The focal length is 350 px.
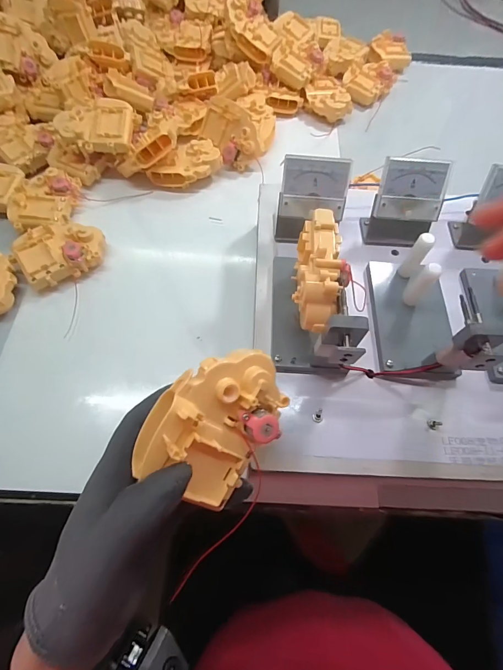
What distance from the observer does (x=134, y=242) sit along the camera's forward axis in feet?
1.457

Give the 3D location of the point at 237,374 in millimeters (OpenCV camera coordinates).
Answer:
(-8, 24, 208)

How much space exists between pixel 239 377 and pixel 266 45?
1.950 ft

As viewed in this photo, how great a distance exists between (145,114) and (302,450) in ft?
1.740

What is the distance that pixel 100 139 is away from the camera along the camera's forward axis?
0.446m

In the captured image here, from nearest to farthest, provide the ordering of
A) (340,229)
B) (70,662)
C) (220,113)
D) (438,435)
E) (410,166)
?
(70,662) → (438,435) → (410,166) → (340,229) → (220,113)

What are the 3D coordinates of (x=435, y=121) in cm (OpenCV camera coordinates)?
(34.0, -39.5, 64.3)

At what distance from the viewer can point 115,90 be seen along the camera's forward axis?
0.496m

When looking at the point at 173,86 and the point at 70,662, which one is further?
the point at 173,86

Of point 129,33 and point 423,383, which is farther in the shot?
point 129,33

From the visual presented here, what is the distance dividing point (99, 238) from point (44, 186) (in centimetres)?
11.4

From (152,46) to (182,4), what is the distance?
0.108m

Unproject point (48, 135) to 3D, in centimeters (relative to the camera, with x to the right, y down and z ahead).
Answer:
(-27.9, -27.4, 47.7)

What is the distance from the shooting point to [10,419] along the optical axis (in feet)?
1.168

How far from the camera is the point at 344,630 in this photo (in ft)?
0.945

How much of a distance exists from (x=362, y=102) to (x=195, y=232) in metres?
0.395

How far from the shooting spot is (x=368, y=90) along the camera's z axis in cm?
58.8

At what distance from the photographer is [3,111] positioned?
1.603 ft

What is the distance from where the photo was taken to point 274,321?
32.3 centimetres

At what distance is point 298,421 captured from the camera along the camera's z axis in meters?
0.290

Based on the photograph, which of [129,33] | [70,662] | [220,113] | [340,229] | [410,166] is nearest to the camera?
[70,662]

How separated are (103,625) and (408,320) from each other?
1.030 feet

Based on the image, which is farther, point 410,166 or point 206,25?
point 206,25
